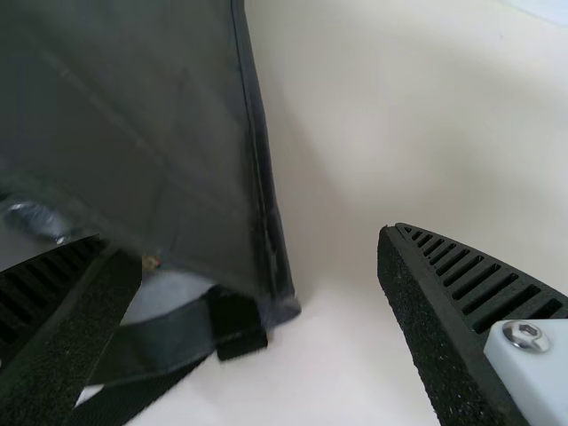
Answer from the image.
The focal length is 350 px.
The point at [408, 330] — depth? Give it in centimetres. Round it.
approx. 9cm

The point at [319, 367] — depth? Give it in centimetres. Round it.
approx. 17cm

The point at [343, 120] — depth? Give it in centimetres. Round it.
approx. 22cm

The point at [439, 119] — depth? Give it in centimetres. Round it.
approx. 21cm

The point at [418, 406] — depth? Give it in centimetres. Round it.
approx. 16cm

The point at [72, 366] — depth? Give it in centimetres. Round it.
approx. 8cm

